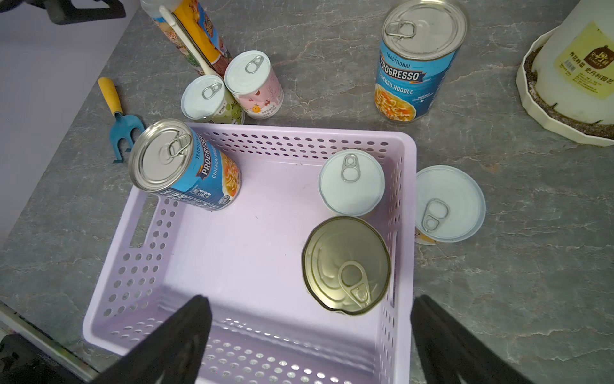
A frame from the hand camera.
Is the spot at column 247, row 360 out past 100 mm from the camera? yes
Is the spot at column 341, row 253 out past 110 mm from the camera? yes
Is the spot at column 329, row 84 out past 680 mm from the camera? no
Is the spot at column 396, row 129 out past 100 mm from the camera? yes
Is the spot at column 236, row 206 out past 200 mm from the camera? yes
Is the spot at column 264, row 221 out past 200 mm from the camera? yes
